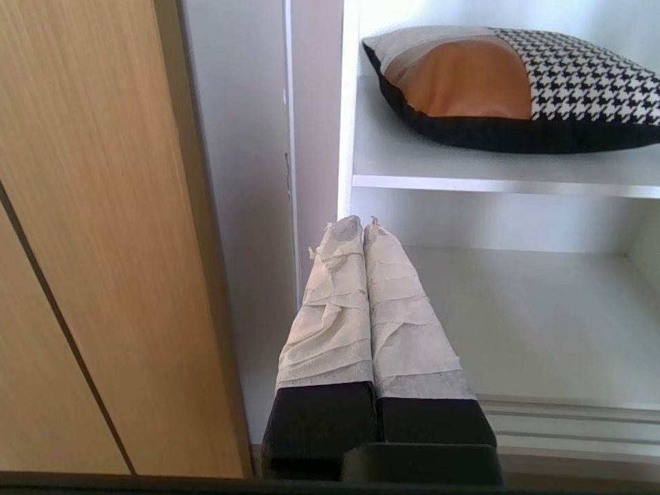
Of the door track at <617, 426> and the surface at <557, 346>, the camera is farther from the surface at <557, 346>.
